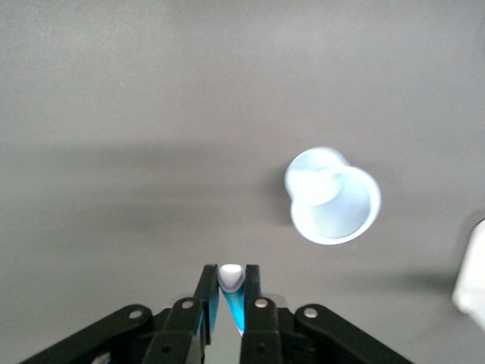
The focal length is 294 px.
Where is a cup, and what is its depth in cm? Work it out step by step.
Location: (333, 205)
Endpoints: (286, 170), (367, 227)
Span in the image = √((367 - 286)² + (227 - 170)²) = 99 px
Actual span ≈ 12.5 cm
Depth = focal length · actual span / span in the image = 294 · 12.5 / 99 = 37.1 cm
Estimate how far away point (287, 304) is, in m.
0.480
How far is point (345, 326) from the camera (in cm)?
10.2
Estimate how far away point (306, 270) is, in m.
0.456
